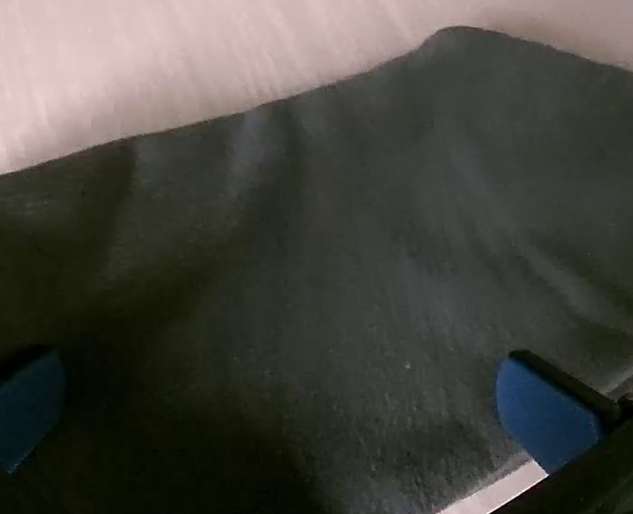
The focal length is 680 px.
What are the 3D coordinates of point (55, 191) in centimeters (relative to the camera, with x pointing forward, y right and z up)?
(15.9, -6.4, 1.5)

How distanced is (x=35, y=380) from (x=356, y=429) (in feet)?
0.270

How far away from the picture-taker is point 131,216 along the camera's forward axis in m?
0.166

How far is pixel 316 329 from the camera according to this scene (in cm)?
17.6

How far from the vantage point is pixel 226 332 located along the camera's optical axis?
6.60 inches

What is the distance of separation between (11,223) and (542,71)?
0.592 feet

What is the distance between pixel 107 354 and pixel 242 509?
0.048 metres

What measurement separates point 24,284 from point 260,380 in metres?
0.061

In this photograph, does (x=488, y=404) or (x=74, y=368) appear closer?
(x=74, y=368)

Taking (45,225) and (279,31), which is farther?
(279,31)

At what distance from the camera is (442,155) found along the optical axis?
20.6 cm

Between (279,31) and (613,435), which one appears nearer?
(613,435)

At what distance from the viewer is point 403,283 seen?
189 mm

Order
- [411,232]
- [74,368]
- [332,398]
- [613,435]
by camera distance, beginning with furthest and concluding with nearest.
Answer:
[411,232] → [332,398] → [74,368] → [613,435]

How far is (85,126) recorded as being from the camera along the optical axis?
183 mm

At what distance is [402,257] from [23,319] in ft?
0.337

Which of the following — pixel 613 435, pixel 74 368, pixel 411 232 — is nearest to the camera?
pixel 613 435

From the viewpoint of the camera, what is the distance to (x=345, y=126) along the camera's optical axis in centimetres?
19.8

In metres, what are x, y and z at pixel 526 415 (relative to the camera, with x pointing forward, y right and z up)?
(0.129, 0.042, -0.032)

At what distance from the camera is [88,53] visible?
19.1cm

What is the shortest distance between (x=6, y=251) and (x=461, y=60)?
6.08 inches

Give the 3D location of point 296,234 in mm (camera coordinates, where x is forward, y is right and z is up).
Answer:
(182, -5, 6)

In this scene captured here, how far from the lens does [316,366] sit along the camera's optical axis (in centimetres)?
17.3
